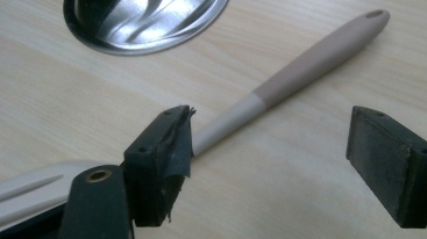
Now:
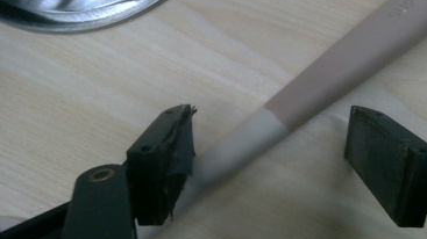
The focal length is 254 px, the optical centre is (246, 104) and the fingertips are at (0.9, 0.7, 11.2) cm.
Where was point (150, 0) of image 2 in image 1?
[184, 37]
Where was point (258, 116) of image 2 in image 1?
[247, 100]
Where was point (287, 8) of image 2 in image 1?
[269, 41]
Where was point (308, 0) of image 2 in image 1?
[282, 36]
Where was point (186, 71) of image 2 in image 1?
[205, 77]
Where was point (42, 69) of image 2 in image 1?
[116, 76]
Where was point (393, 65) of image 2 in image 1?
[337, 72]
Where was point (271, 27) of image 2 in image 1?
[258, 51]
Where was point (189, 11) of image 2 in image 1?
[208, 43]
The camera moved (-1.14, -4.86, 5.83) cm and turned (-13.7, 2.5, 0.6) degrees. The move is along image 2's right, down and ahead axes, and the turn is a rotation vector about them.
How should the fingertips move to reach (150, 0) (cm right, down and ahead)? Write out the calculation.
In image 1: (184, 37)
Lens distortion: small
Corrected for the turn = (184, 37) rotated by (13.7, -2.5, -0.6) degrees = (164, -34)
Disparity in y = -34 - 0 = -34 px
Pixels from centre = -34 - 104 = -138 px
Depth = (focal length * move down - pixels from centre * move ahead) / disparity = (254 * (-4.86) - (-138) * 5.83) / (-34) = (-1234.44 - (-804.54)) / (-34) = -429.9 / (-34) = 12.6 cm
Right of the camera = (x - centre x) * depth / focal length = (150 - 246) * 12.6 / 254 = -4.8 cm
Down from the camera = (y - centre y) * depth / focal length = (0 - 104) * 12.6 / 254 = -5.2 cm
Offset = (right, down, depth) - fingertips = (-4.8, -5.2, 12.6) - (0.9, 0.7, 11.2) = (-5.7, -5.9, 1.4) cm
Between the fingers? no
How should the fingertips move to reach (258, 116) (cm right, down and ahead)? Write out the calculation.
In image 1: (247, 100)
Lens distortion: small
Corrected for the turn = (247, 100) rotated by (13.7, -2.5, -0.6) degrees = (235, 38)
Disparity in y = 38 - 116 = -78 px
Pixels from centre = 38 - 104 = -66 px
Depth = (focal length * move down - pixels from centre * move ahead) / disparity = (254 * (-4.86) - (-66) * 5.83) / (-78) = (-1234.44 - (-384.78)) / (-78) = -849.66 / (-78) = 10.9 cm
Right of the camera = (x - centre x) * depth / focal length = (258 - 246) * 10.9 / 254 = 0.5 cm
Down from the camera = (y - centre y) * depth / focal length = (116 - 104) * 10.9 / 254 = 0.5 cm
Offset = (right, down, depth) - fingertips = (0.5, 0.5, 10.9) - (0.9, 0.7, 11.2) = (-0.4, -0.2, -0.3) cm
Between the fingers? yes
